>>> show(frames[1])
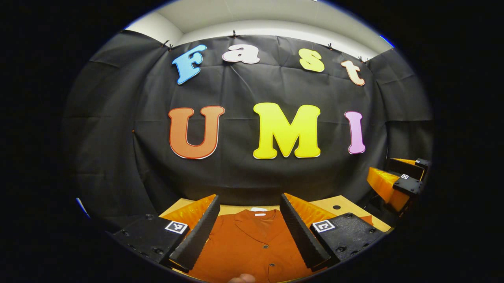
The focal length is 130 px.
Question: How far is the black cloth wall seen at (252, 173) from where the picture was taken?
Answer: roughly 57.8 cm

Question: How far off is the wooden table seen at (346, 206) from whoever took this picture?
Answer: roughly 48.6 cm

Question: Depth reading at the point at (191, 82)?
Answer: roughly 57.0 cm

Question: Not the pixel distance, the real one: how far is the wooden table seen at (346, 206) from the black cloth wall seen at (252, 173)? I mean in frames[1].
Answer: roughly 61.2 cm

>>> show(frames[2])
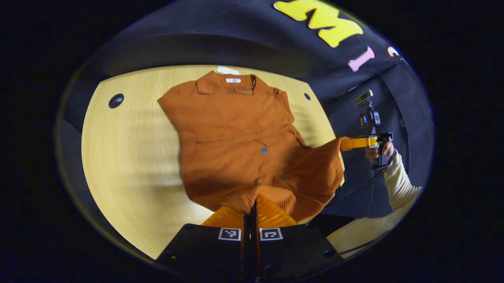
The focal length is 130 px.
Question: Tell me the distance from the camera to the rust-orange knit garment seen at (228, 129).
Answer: roughly 29.9 cm

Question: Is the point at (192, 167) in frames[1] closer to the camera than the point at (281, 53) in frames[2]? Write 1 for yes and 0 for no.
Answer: 0

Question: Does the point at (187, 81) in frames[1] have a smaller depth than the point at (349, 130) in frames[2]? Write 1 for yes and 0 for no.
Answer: 1

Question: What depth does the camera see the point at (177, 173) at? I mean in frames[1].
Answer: roughly 57.2 cm

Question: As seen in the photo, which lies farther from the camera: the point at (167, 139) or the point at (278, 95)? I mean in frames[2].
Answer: the point at (278, 95)

